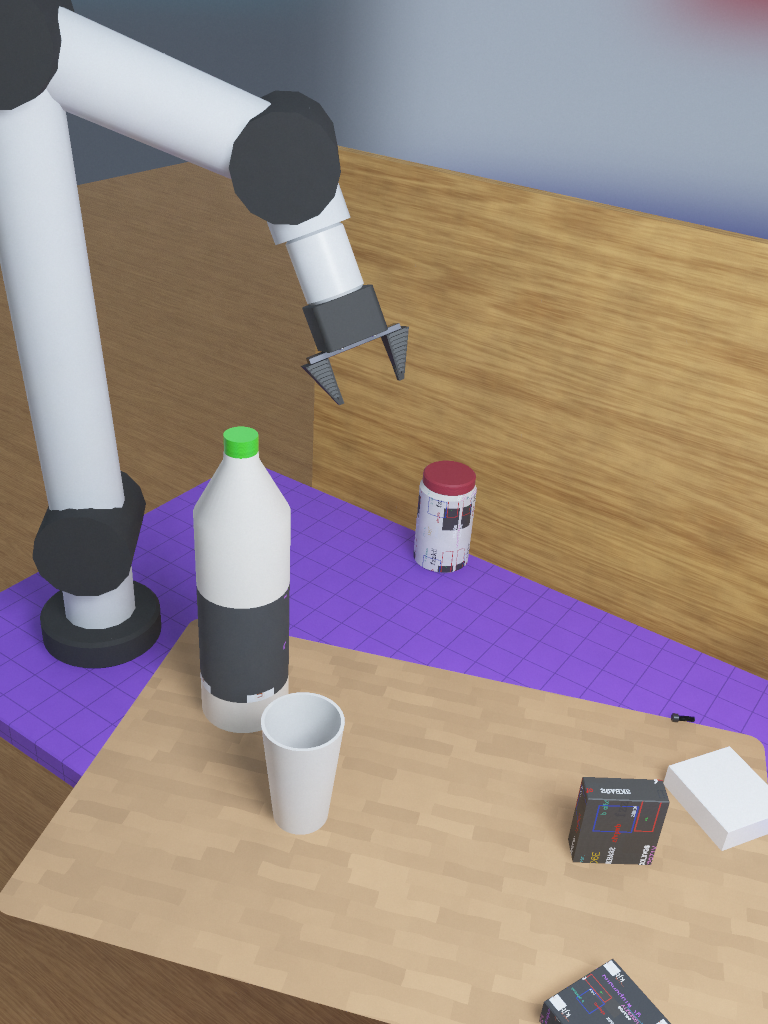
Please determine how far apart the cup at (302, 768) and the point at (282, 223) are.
47.7 centimeters.
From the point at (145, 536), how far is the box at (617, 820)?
70.1 centimeters.
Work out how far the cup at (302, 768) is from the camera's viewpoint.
83.8 centimeters.
